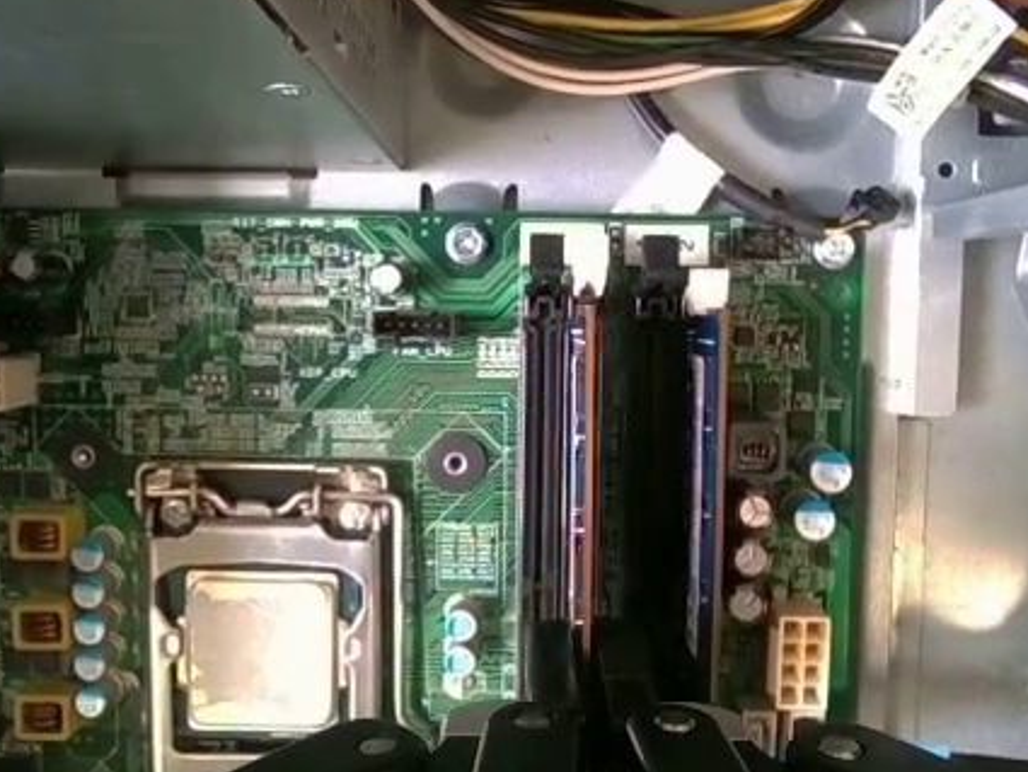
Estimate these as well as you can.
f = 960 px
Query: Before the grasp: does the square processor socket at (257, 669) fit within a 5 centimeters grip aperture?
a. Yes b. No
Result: a. Yes
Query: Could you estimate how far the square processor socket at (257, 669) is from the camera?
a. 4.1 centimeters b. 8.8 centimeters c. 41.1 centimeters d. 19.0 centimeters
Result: d. 19.0 centimeters
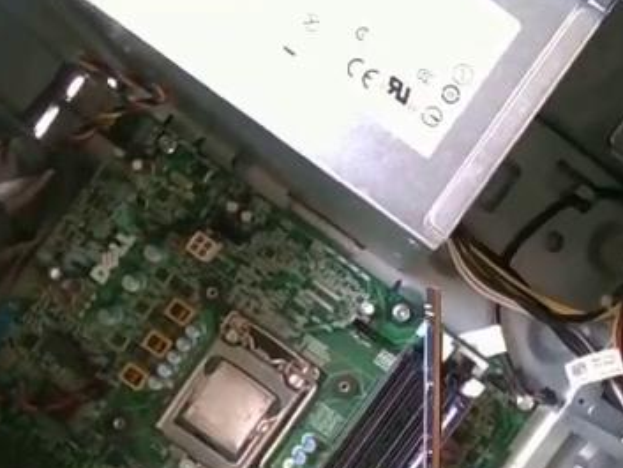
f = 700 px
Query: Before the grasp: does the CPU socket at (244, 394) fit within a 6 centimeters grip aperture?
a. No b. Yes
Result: b. Yes
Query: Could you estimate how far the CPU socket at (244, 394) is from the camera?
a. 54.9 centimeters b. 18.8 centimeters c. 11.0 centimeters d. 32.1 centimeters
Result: d. 32.1 centimeters
